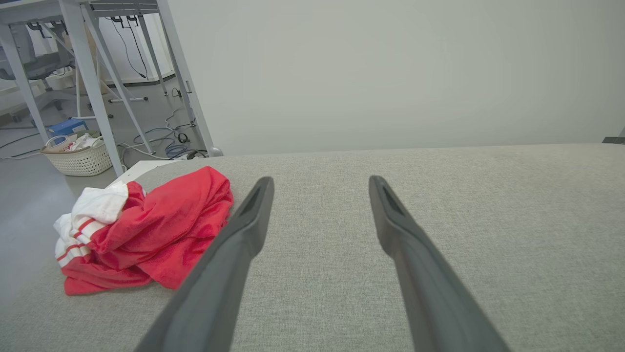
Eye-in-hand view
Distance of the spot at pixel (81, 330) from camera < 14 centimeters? No
